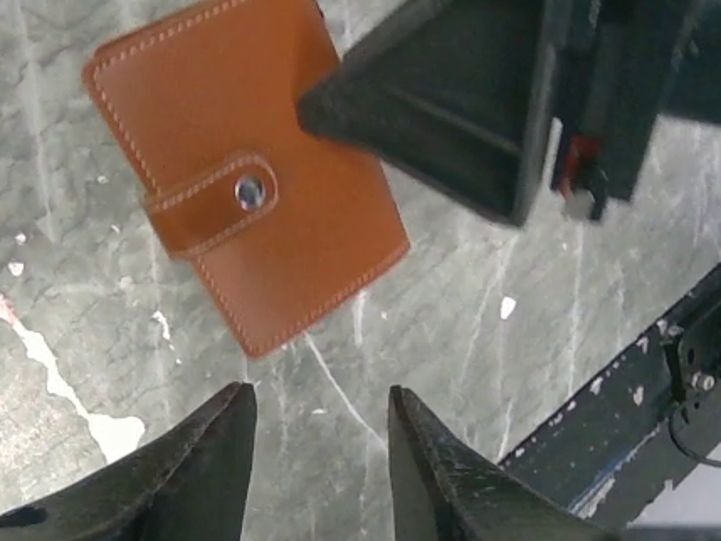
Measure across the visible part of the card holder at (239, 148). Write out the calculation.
Real size ≈ 10.5 cm
Edges: (185, 9), (322, 314)
Size in the image = √((322 - 185)² + (314 - 9)²) = 334 px
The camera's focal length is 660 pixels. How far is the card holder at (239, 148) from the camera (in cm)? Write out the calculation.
Distance from the camera = focal length × real size / size in the image = 660 × 10.5 / 334 = 20.7 cm
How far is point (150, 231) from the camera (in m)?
0.21
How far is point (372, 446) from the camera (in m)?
0.28
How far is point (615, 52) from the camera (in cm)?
14.1
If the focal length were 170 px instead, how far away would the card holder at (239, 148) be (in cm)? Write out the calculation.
Distance from the camera = focal length × real size / size in the image = 170 × 10.5 / 334 = 5.3 cm
